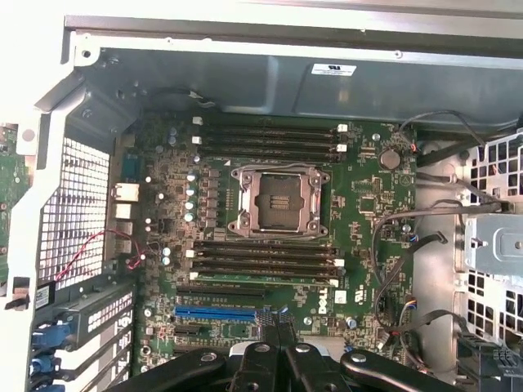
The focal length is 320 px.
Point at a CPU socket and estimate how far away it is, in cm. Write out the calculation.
Position in the image: (280, 196)
Edges: (239, 199), (320, 203)
Size in the image = √((320 − 239)² + (203 − 199)²) = 81 px
True size ≈ 8.4 cm
Distance = focal length × true size / size in the image = 320 × 8.4 / 81 = 33.2 cm
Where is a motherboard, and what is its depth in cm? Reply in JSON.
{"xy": [260, 207], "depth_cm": 33.8}
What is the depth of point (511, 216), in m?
0.26
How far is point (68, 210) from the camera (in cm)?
24.1
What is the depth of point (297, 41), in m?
0.19
